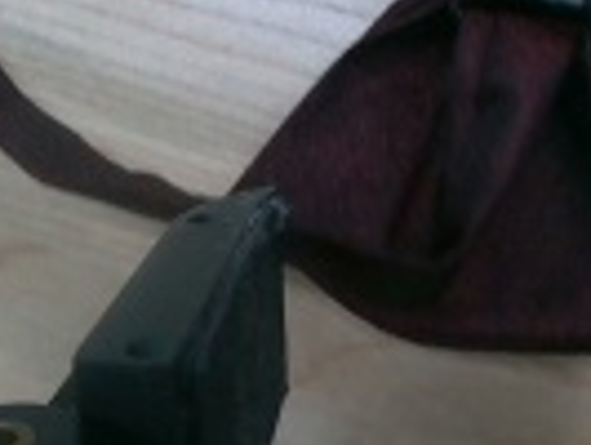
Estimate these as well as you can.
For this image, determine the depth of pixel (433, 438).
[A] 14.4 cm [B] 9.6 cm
A
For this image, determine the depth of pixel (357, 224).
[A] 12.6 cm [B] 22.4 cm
A
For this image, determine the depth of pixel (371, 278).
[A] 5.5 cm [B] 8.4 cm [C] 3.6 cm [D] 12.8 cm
D
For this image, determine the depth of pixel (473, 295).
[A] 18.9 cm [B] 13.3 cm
B
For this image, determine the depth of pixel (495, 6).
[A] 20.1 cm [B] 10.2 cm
B
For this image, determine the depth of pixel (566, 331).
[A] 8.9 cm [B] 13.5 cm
B
